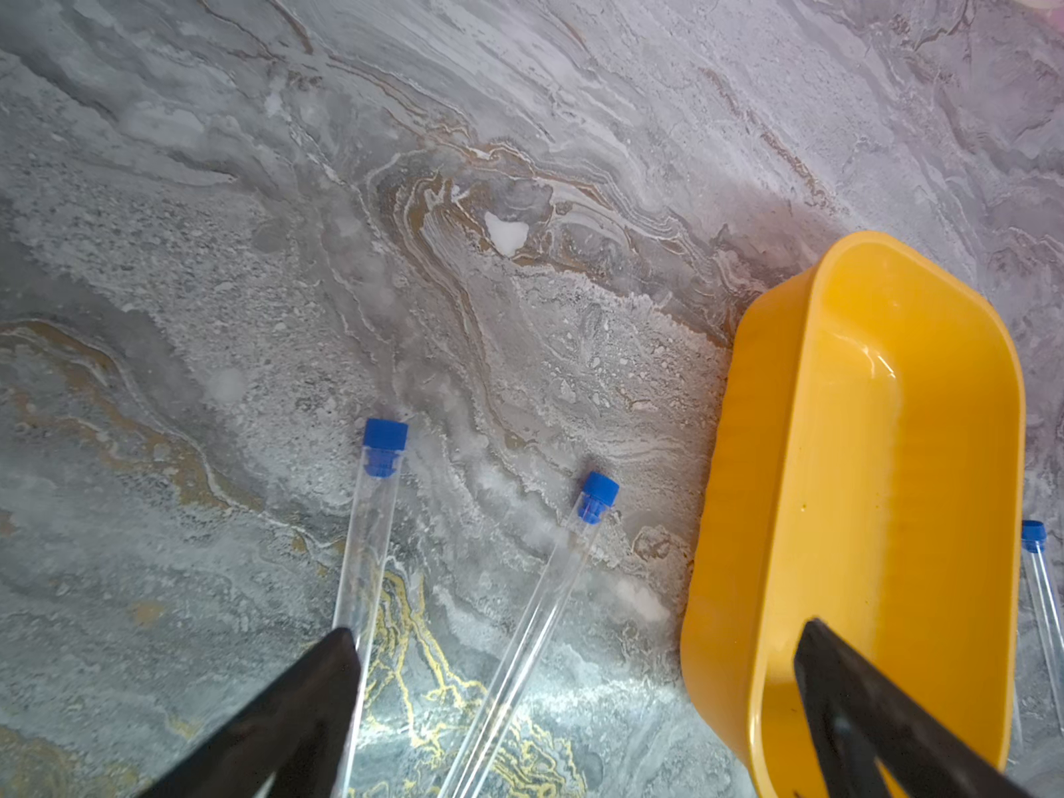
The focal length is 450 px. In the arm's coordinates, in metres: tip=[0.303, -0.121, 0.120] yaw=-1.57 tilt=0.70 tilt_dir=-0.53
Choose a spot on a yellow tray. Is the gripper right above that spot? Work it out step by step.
Yellow tray: at (879, 483)
Where the gripper would land: (480, 546)
Error right in the picture ≈ 0.252 m
Error up in the picture ≈ 0.018 m
Picture right, in the arm's axes = (cos(yaw), sin(yaw)) = (cos(-1.57), sin(-1.57)) = (0.001, -1.000)
Picture up, in the arm's axes = (-sin(yaw), cos(yaw)) = (1.000, 0.001)
Move = error right · picture right + error up · picture up = 0.252 · (0.001, -1.000) + 0.018 · (1.000, 0.001) = (0.018, -0.252) m
New position = tip + move = (0.303, -0.121) + (0.018, -0.252) = (0.321, -0.373) m
Length of the move = √(0.018² + (-0.252)²) = 0.253 m
Lined up (within 0.02 m)? 0.253 ≥ 0.02, so no
